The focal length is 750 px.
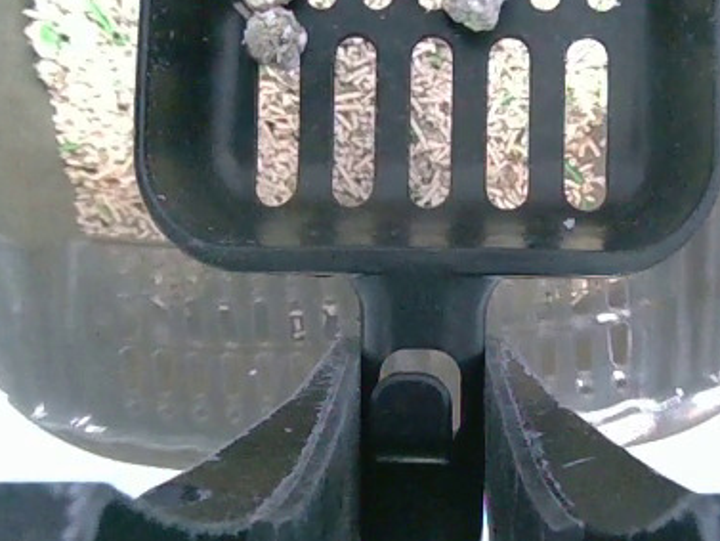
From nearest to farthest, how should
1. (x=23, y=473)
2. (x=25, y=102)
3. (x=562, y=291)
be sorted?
1. (x=562, y=291)
2. (x=25, y=102)
3. (x=23, y=473)

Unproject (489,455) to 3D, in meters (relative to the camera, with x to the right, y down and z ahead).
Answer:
(0.020, 0.028, 0.115)

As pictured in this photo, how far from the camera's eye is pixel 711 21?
0.399 feet

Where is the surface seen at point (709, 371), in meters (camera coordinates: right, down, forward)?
(0.091, 0.026, 0.188)

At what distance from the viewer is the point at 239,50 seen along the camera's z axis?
0.148 m

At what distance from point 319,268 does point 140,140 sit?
0.123 feet

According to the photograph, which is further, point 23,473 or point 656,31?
point 23,473

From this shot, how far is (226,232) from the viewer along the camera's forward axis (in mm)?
134

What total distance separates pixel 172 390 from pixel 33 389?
0.039m

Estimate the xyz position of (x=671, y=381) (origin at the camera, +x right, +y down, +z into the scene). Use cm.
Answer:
(8.2, 2.9, 19.2)

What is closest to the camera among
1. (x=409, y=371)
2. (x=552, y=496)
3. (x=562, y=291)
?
(x=552, y=496)

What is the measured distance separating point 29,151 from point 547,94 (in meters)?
0.190

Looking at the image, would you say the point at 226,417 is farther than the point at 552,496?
Yes

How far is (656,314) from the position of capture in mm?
192

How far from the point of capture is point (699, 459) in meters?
0.271

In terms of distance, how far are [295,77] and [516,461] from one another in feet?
0.299

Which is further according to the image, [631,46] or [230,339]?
[230,339]

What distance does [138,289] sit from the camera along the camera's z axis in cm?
22.1

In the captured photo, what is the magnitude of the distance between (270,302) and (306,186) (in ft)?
0.252

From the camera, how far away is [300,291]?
216 millimetres

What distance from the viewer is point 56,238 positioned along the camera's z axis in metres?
0.224

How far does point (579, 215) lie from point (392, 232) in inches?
1.41

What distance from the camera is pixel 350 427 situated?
0.357ft
